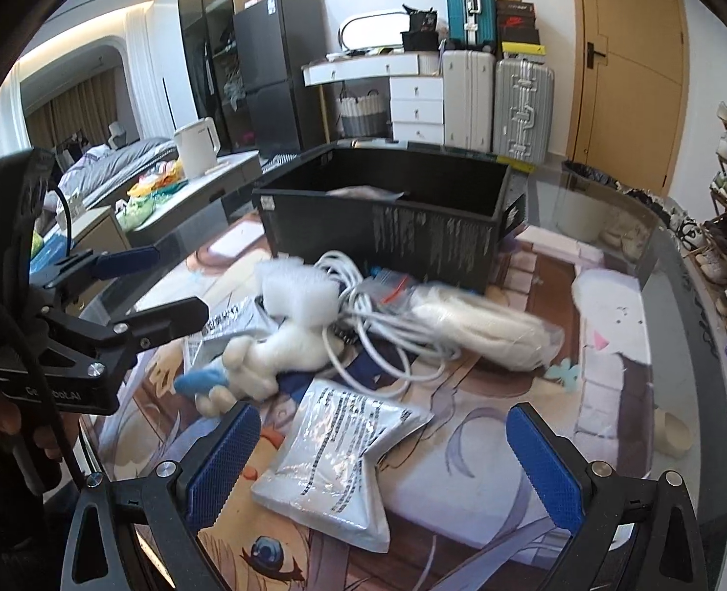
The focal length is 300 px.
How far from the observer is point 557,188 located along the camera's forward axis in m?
0.39

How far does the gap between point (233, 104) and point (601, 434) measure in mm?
2998

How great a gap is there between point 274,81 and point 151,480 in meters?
2.47

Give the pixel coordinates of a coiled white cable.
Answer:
(369, 315)

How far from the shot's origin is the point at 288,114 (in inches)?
76.25

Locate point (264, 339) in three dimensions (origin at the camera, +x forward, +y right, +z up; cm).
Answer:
(17.2, -5.9, -2.5)

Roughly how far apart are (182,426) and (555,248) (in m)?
0.34

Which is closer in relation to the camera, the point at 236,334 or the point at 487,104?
the point at 236,334

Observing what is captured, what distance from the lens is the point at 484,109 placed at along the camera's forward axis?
1.41 metres

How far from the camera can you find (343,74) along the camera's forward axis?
5.299 feet

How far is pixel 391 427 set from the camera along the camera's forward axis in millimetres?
126

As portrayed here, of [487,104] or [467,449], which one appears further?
[487,104]

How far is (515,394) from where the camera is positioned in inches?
5.67

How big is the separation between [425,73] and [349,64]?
1.657 feet

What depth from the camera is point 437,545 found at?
3.68 inches

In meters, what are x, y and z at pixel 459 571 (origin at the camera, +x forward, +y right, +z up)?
(0.082, 0.039, -0.117)

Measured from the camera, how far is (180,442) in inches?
5.53

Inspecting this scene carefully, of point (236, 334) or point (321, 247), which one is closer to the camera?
point (236, 334)
